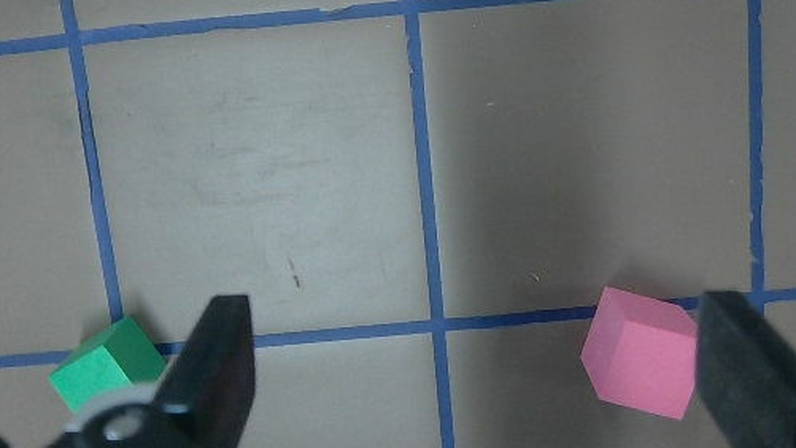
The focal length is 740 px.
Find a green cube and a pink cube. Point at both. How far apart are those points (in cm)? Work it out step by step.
Green cube: pixel (105, 366), depth ~ 51.1 cm
Pink cube: pixel (642, 351), depth ~ 49.2 cm
Gap in the image plane ~ 36.4 cm
Depth gap = 51.1 - 49.2 = 1.9 cm
Straight-line distance = sqrt(gap in the image plane**2 + depth gap**2) = sqrt(36.4**2 + 1.9**2) = 36.4 cm
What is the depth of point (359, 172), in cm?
53.7
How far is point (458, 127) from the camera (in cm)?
53.2
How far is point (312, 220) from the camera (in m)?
0.544
